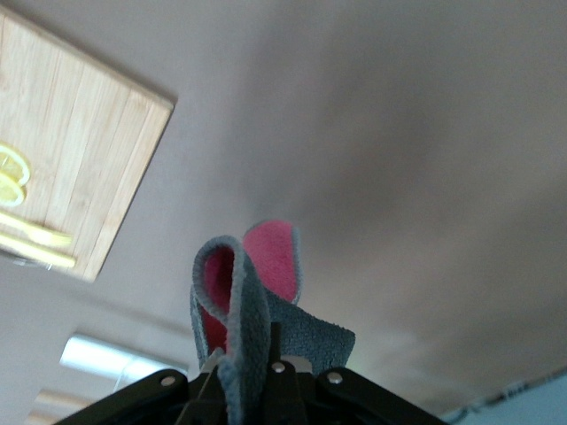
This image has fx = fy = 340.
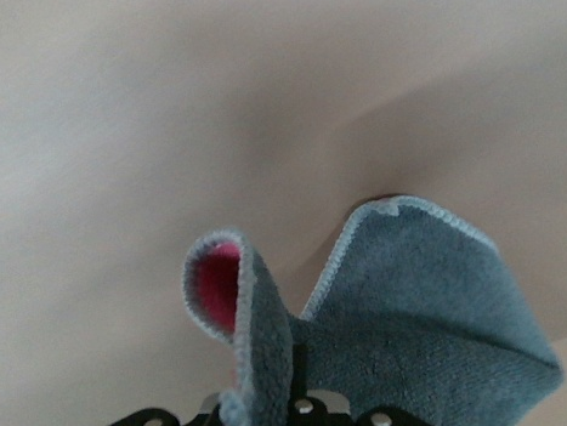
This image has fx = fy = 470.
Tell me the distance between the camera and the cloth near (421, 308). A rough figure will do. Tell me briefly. Depth: 209 mm.
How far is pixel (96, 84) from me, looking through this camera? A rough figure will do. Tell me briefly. Estimated at 197 mm.
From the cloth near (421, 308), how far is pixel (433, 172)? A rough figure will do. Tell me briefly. 62 mm
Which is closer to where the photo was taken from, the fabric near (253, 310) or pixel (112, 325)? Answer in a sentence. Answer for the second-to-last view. The fabric near (253, 310) is in front.
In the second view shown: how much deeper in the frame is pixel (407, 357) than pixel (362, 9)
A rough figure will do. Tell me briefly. Around 28 mm deeper.
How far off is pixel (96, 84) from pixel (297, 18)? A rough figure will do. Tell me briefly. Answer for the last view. Around 87 mm, point to point.
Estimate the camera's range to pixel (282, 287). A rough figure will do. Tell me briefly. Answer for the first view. Approximately 242 mm.
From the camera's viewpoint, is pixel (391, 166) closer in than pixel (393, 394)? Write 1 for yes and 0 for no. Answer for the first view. 0
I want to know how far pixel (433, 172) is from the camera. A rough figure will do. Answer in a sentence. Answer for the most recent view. I'd say 194 mm.
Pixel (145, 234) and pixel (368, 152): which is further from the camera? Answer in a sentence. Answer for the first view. Pixel (145, 234) is farther.
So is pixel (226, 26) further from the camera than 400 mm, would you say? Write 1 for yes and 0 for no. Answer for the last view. 0
